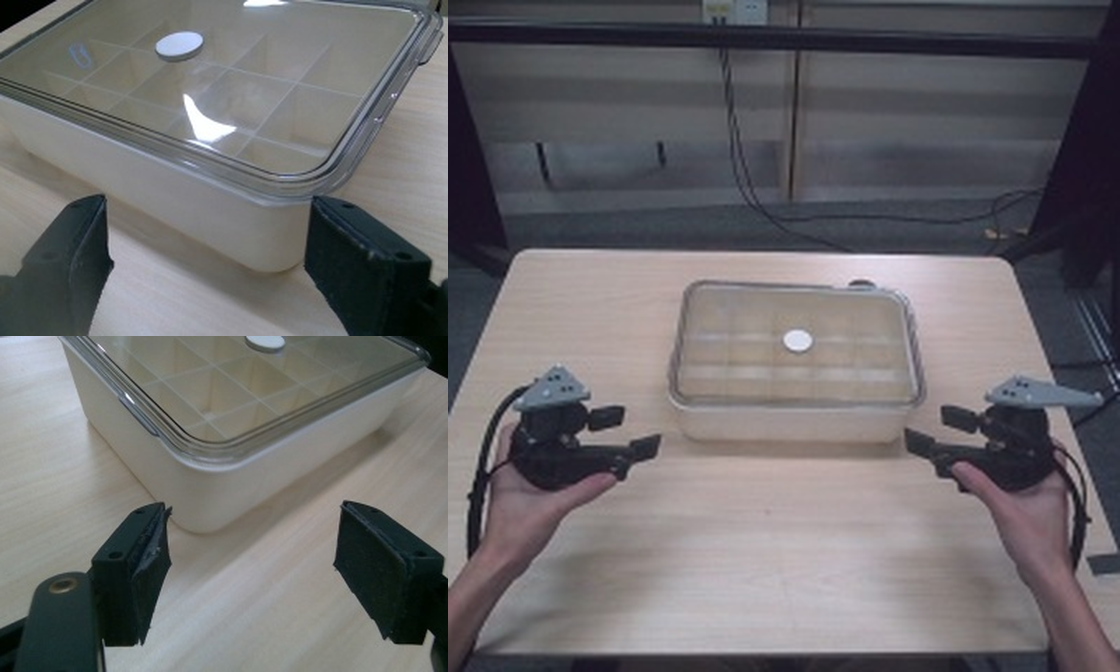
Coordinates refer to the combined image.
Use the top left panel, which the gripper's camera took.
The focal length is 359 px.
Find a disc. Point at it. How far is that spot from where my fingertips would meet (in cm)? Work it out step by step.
Where the fingertips would meet: pixel (204, 218), depth ≈ 11.2 cm
Disc: pixel (180, 45), depth ≈ 25.7 cm
Forward = object depth - fingertip depth = 25.7 - 11.2 = 14.5 cm
Right of the fingertips ≈ -0.5 cm
Down from the fingertips ≈ -11.6 cm
Straight-line distance = √(forward² + right² + down²) = √(14.5² + (-0.5)² + (-11.6)²) = 18.6 cm
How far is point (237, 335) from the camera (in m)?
0.20
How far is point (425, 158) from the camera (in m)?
0.25
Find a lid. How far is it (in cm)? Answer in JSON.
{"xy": [214, 81], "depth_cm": 27.3}
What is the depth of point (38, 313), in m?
0.07
